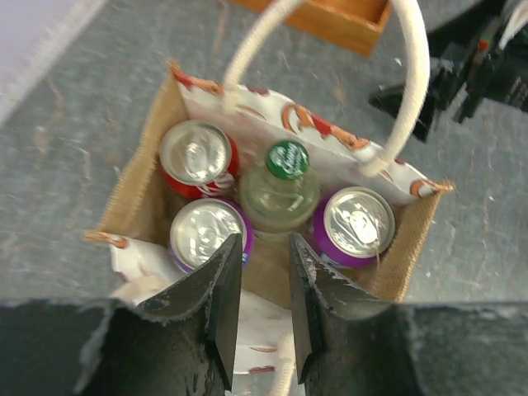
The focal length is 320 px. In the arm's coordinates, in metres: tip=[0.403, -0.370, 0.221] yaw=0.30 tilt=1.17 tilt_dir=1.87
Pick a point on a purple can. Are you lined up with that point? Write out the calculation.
Purple can: pixel (207, 233)
Going straight down, the gripper lands at: (264, 270)
Error right in the image ≈ -0.042 m
Error up in the image ≈ 0.018 m
Image right, in the arm's axes = (cos(yaw), sin(yaw)) = (cos(0.30), sin(0.30)) = (0.955, 0.296)
Image up, in the arm's axes = (-sin(yaw), cos(yaw)) = (-0.296, 0.955)
Move = error right × image right + error up × image up = -0.042 × (0.955, 0.296) + 0.018 × (-0.296, 0.955) = (-0.045, 0.005) m
Target = tip + move = (0.403, -0.370) + (-0.045, 0.005) = (0.358, -0.365) m
Distance to move = √((-0.045)² + 0.005²) = 0.045 m
Lined up (within 0.02 m)? 0.045 ≥ 0.02, so no
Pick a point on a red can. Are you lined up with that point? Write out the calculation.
Red can: pixel (196, 157)
Going straight down, the gripper lands at: (264, 270)
Error right in the image ≈ -0.053 m
Error up in the image ≈ 0.077 m
Image right, in the arm's axes = (cos(yaw), sin(yaw)) = (cos(0.30), sin(0.30)) = (0.955, 0.296)
Image up, in the arm's axes = (-sin(yaw), cos(yaw)) = (-0.296, 0.955)
Move = error right × image right + error up × image up = -0.053 × (0.955, 0.296) + 0.077 × (-0.296, 0.955) = (-0.073, 0.058) m
Target = tip + move = (0.403, -0.370) + (-0.073, 0.058) = (0.330, -0.312) m
Distance to move = √((-0.073)² + 0.058²) = 0.093 m
Lined up (within 0.02 m)? 0.093 ≥ 0.02, so no
